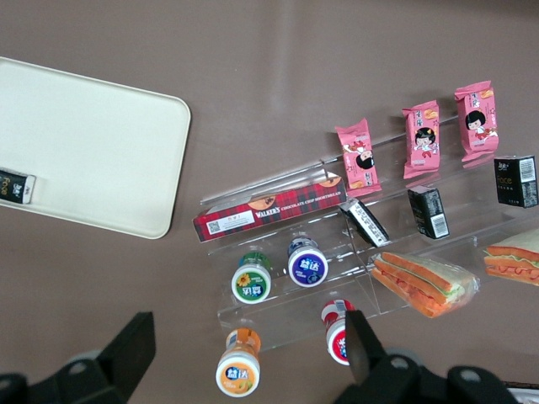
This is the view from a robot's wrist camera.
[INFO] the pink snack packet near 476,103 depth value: 51.9 cm
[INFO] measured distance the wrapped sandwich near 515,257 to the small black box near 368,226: 19.0 cm
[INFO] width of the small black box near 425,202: 4.2 cm
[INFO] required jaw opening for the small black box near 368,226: 3.0 cm
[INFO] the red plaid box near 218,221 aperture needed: 4.0 cm
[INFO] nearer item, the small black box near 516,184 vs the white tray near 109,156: The small black box
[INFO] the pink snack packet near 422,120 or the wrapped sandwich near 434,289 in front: The wrapped sandwich
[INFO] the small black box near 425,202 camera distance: 46.3 cm
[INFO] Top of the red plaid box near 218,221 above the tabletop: 11.3 cm
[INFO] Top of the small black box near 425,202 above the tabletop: 14.5 cm
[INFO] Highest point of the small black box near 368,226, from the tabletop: 14.5 cm
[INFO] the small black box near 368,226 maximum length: 8.2 cm
